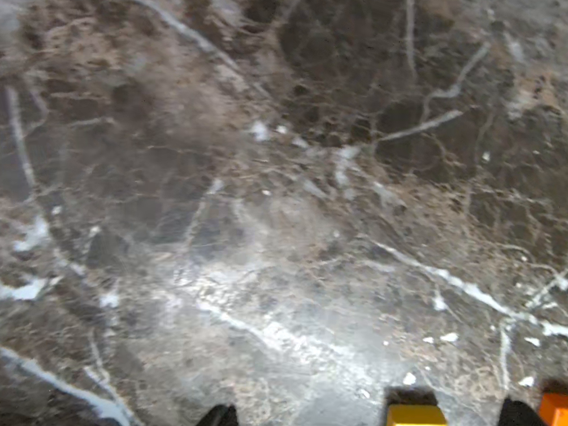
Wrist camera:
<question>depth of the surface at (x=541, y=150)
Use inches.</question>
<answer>Roughly 7 inches</answer>
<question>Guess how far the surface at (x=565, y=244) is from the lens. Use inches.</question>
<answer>Roughly 7 inches</answer>
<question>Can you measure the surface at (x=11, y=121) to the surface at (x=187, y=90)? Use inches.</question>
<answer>Roughly 3 inches</answer>
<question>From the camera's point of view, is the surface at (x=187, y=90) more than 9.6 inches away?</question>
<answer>No</answer>
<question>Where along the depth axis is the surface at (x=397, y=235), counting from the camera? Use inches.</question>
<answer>Roughly 7 inches</answer>
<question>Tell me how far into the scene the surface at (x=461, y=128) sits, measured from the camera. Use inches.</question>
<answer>Roughly 7 inches</answer>
